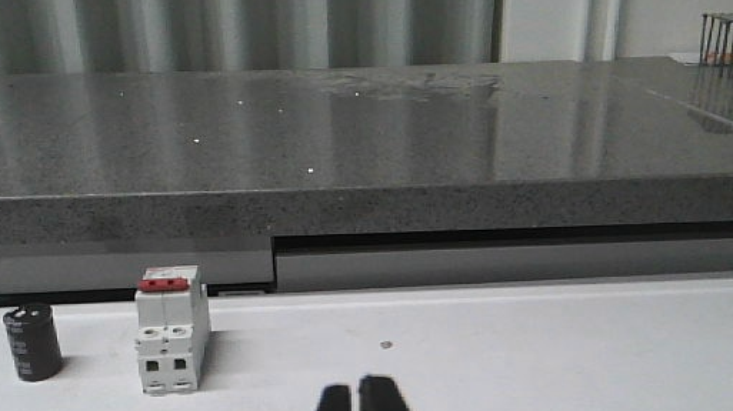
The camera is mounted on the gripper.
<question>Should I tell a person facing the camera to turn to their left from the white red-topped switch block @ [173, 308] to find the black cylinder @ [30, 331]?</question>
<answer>no</answer>
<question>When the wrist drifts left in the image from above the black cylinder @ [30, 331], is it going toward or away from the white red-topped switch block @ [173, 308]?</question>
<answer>away from</answer>
